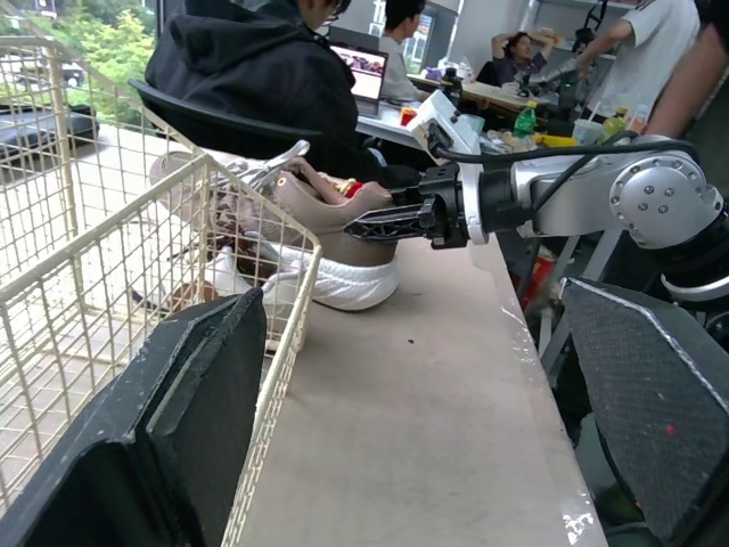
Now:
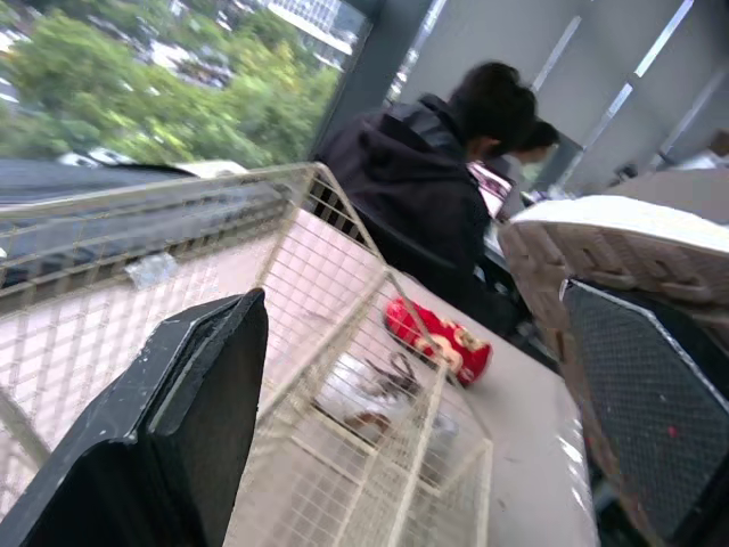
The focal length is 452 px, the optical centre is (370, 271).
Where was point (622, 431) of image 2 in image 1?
on the gripper
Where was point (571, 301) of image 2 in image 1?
on the gripper
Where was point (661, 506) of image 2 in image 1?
on the gripper
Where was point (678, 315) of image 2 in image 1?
on the gripper
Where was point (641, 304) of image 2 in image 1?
on the gripper
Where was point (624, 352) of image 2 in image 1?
on the gripper
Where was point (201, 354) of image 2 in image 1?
on the gripper
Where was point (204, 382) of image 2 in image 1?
on the gripper
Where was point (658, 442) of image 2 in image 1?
on the gripper
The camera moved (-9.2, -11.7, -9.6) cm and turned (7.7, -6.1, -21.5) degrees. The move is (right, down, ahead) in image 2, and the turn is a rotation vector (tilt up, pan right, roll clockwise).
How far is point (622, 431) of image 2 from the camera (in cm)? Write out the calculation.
Same point in image 1: it moves with the camera, so can't triangulate
Depth by eye ~ 8.1 cm
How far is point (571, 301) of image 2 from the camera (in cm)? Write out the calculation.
Same point in image 1: it moves with the camera, so can't triangulate
Depth by eye ~ 9.6 cm
